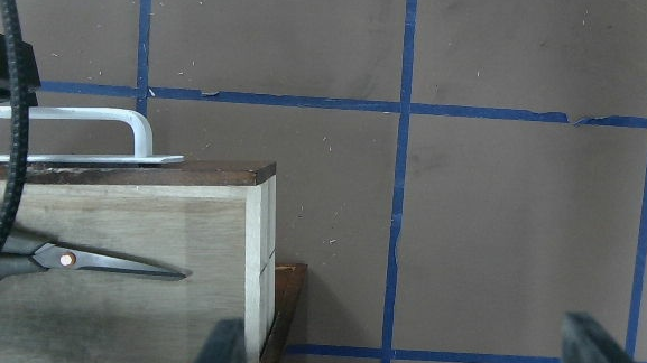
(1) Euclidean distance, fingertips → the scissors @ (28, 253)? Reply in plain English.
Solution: About 255 millimetres straight-line.
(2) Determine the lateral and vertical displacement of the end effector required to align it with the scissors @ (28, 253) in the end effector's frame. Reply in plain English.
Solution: It's 210 millimetres to the left and 24 millimetres down.
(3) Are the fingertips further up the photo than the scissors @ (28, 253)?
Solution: No.
